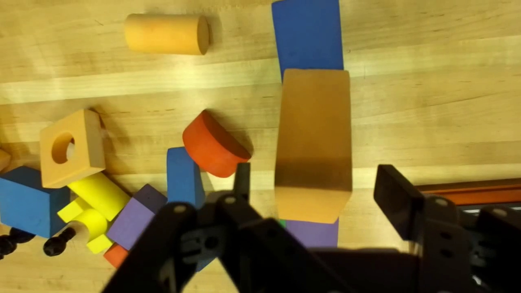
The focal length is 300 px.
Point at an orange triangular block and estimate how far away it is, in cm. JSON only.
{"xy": [314, 166], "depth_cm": 14.6}
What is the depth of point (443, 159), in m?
0.331
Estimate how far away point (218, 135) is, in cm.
33.0
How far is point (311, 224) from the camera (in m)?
0.206
